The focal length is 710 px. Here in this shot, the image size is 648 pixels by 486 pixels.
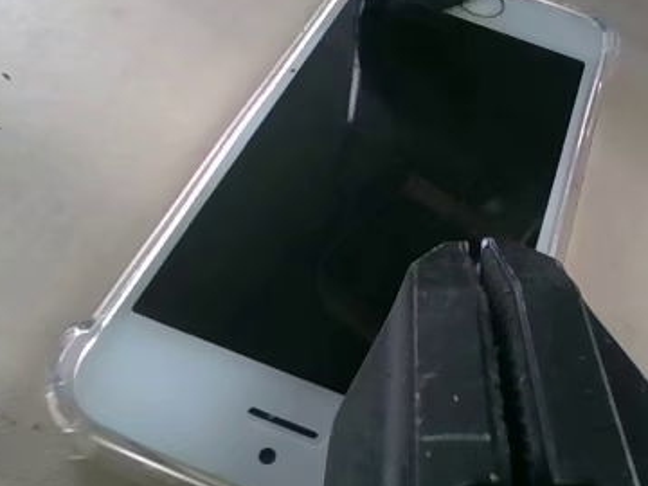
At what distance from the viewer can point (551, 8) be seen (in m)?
0.15

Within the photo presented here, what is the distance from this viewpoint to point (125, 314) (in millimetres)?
105

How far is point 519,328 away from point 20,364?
0.224ft

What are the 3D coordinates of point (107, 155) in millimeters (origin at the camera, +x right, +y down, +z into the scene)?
(-35, -14, 121)

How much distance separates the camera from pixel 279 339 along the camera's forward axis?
10.2cm

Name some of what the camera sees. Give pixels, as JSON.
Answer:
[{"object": "white smartphone", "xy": [357, 216]}, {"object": "clear plastic phone case", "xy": [67, 377]}]

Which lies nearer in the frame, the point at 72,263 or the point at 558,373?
the point at 558,373

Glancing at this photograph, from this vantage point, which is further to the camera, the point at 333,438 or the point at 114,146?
the point at 114,146

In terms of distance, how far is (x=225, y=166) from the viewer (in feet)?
0.40

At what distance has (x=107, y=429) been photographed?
9.1 centimetres

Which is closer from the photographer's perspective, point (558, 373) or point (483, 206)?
point (558, 373)

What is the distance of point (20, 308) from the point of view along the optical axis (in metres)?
0.10

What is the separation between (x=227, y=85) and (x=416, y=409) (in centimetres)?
8.6

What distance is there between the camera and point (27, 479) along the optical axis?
93mm

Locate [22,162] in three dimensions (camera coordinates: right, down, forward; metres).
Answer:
(-0.047, -0.013, 0.119)

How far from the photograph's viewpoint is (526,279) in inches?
3.09

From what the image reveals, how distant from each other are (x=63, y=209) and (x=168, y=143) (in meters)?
0.02

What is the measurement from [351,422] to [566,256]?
0.201ft
